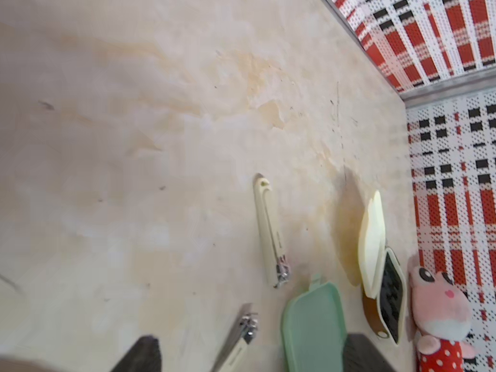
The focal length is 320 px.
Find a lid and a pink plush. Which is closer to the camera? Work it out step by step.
Lid: at (312, 319), depth: about 32.3 cm
Pink plush: at (437, 300), depth: about 54.9 cm
Depths: 32.3 < 54.9
Closer to the camera: lid
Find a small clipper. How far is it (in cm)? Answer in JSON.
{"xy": [267, 206], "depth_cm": 28.3}
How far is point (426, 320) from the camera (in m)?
0.550
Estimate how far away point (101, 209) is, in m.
0.176
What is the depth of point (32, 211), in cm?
15.1
